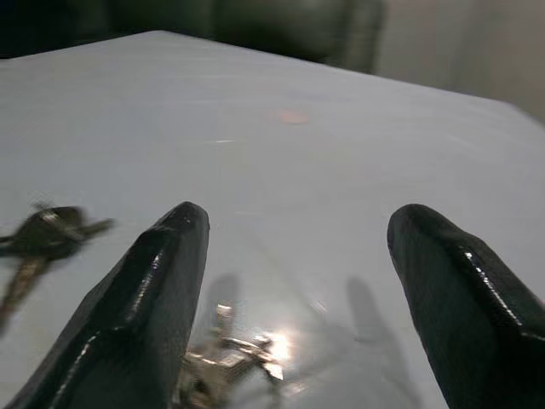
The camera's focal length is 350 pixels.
What's nearer the camera in this picture, the keys near (x=42, y=235) or pixel (x=484, y=267)?
Pixel (x=484, y=267)
depth of pixel (x=417, y=230)
Approximately 8.6 cm
So which is further, pixel (x=77, y=265) or pixel (x=322, y=364)?
Pixel (x=77, y=265)
Find the distance between pixel (x=173, y=238) and the camera.
Approximately 7.6 cm
Let me know the depth of pixel (x=339, y=389).
Approximately 12.8 cm
